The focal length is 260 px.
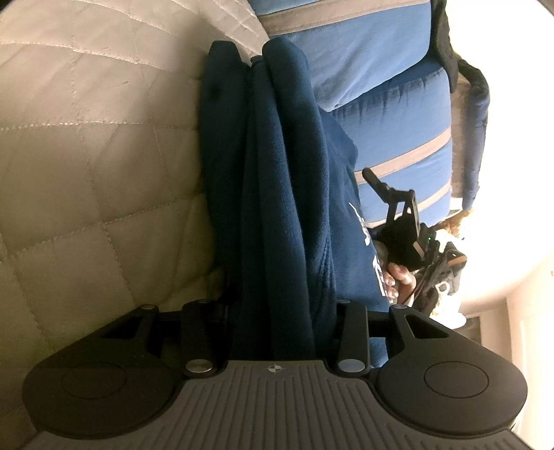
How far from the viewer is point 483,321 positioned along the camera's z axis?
2.427m

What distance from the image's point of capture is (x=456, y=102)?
1.346 feet

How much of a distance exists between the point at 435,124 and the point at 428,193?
18.6cm

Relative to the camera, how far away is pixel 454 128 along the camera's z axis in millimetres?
469

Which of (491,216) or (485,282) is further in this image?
(485,282)

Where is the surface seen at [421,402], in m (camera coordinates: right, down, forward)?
(0.034, 0.039, 0.042)

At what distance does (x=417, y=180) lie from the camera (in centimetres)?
48.3

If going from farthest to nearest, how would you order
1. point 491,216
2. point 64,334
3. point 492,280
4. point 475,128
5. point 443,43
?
point 492,280 > point 491,216 > point 475,128 > point 443,43 > point 64,334

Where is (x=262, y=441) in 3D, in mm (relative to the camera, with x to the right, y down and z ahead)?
(-2, 40, 37)

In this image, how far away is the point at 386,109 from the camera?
359 millimetres

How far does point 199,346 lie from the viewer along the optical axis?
0.224ft

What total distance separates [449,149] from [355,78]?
30.0cm

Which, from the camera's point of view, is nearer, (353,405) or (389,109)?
(353,405)

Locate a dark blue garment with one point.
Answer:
(277, 194)

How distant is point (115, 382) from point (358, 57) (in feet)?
1.255

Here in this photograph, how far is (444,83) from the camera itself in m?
0.318

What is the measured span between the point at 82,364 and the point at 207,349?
3.9 cm

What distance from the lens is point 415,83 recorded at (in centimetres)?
31.6

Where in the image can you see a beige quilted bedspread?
(87, 156)
